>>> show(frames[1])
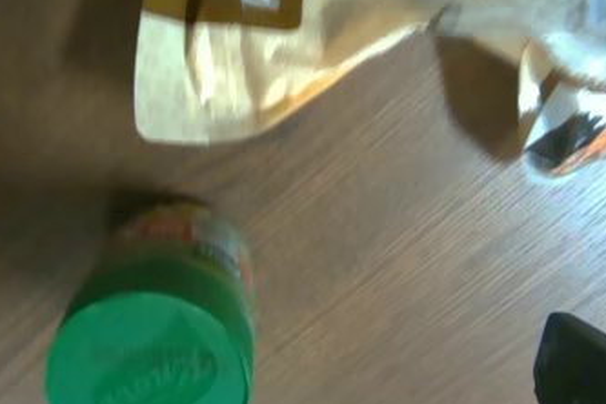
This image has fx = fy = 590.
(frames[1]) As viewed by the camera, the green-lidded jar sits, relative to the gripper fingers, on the left.
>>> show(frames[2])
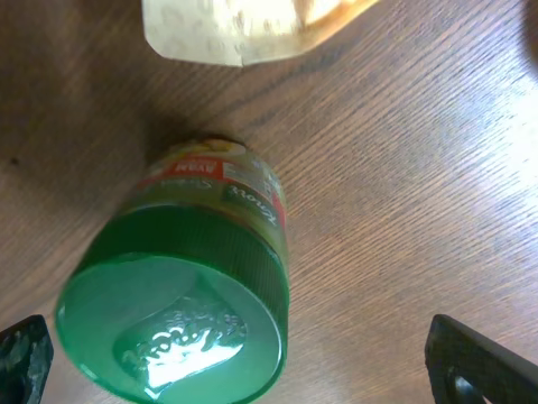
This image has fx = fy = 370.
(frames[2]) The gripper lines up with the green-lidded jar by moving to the left.
